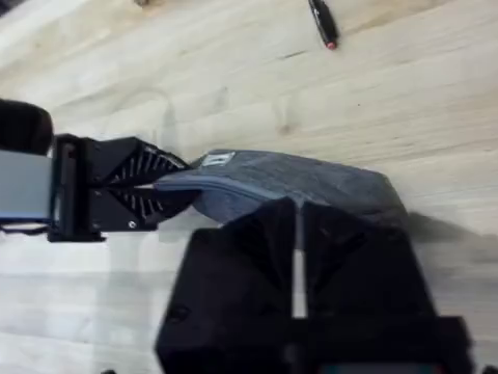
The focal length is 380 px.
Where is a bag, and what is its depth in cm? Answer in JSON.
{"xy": [292, 181], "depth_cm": 29.1}
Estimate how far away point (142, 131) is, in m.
0.52
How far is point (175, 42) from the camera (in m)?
0.52
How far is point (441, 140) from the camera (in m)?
0.32
